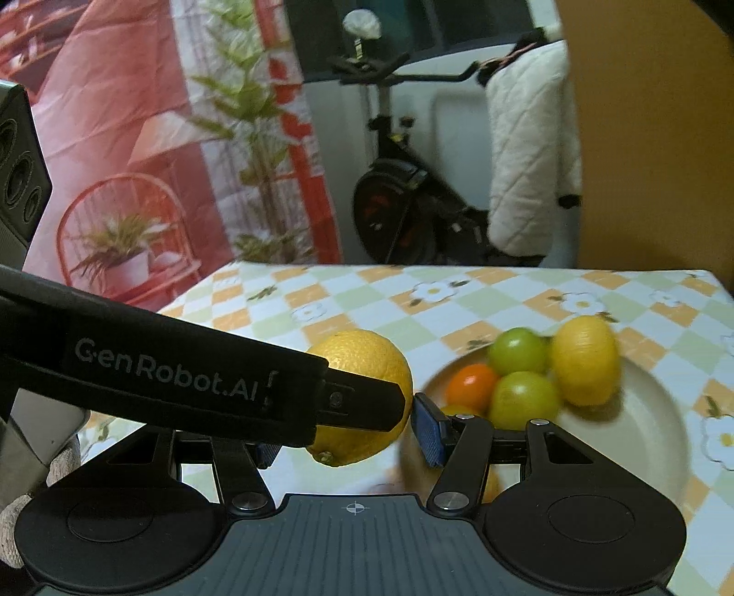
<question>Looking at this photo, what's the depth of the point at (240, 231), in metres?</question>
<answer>Roughly 1.009 metres from the viewpoint.</answer>
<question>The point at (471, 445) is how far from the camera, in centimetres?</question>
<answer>Somewhere near 8.1 centimetres.</answer>
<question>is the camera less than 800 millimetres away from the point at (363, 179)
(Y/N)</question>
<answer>N</answer>
